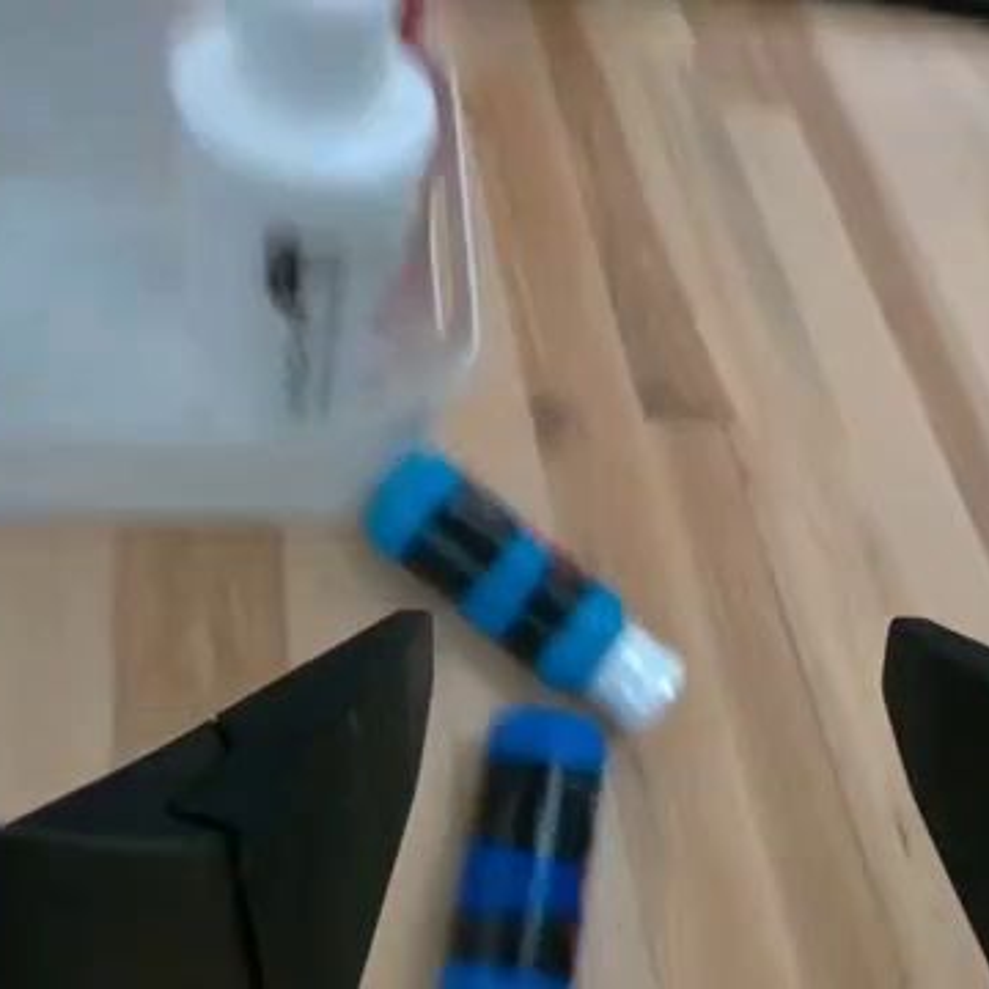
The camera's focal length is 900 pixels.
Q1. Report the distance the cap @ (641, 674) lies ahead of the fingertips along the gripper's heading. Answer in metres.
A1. 0.126 metres

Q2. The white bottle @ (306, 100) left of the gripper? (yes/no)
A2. Yes

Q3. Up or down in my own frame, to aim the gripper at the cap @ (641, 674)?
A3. Down

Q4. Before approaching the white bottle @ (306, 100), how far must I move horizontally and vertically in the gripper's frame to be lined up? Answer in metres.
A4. 0.059 metres left, 0.066 metres up

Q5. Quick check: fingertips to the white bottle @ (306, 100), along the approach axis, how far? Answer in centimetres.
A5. 7.8 centimetres

